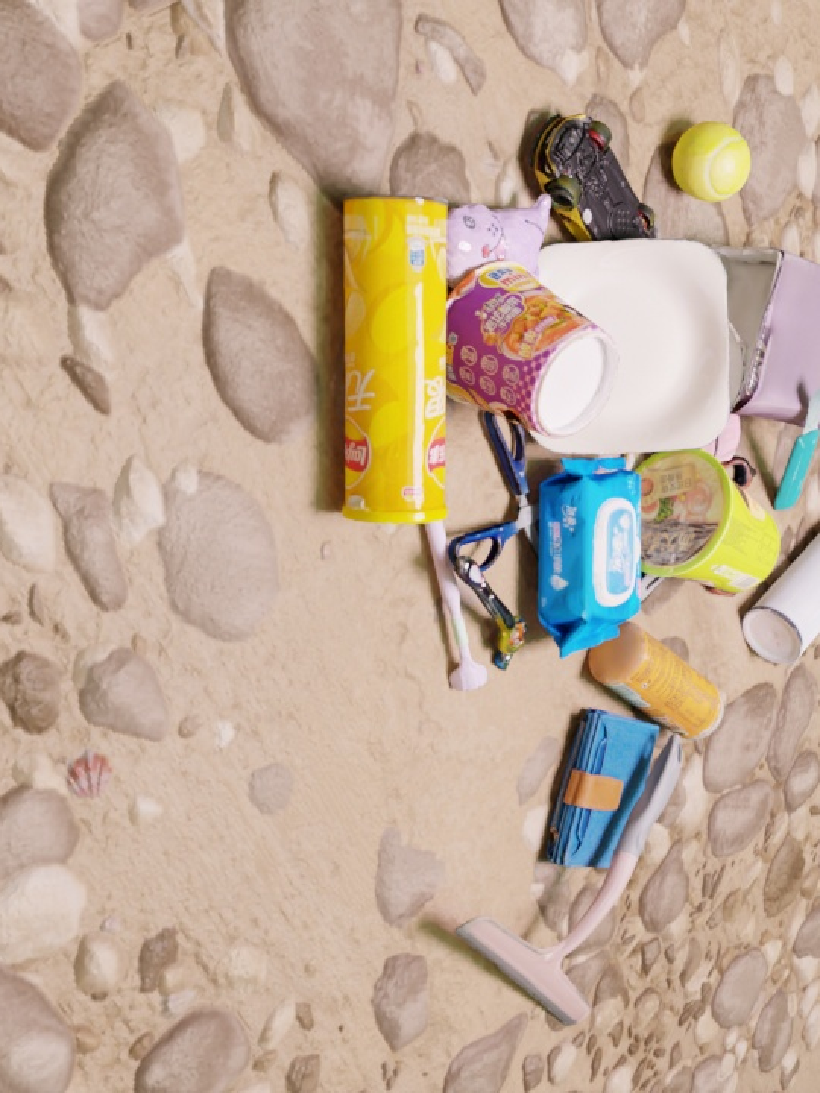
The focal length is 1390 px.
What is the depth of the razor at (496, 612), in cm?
104.5
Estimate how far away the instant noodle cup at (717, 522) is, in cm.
118.7
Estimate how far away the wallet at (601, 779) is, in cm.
119.6
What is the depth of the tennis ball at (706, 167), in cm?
116.7
